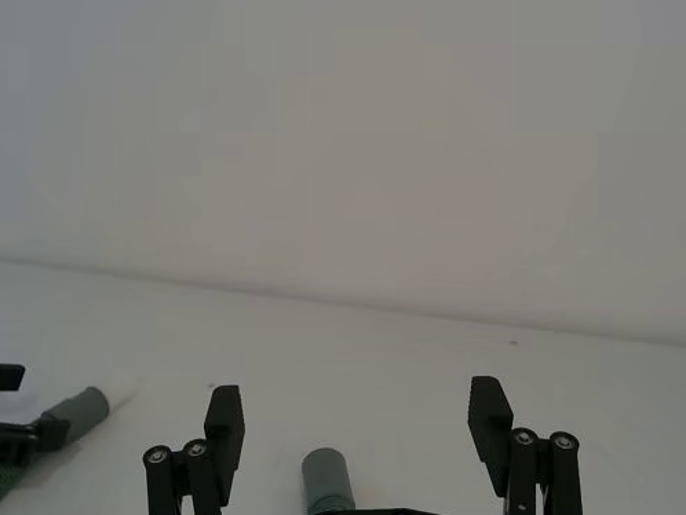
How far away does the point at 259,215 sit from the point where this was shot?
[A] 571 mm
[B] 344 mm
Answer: A
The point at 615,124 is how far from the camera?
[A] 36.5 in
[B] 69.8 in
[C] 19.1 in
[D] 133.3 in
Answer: C
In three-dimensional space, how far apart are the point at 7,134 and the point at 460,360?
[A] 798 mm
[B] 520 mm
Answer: B
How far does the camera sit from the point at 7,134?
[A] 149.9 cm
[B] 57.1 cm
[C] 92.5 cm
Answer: B
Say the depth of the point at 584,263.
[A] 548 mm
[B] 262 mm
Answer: A
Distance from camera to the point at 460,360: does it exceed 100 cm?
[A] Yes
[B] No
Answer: B
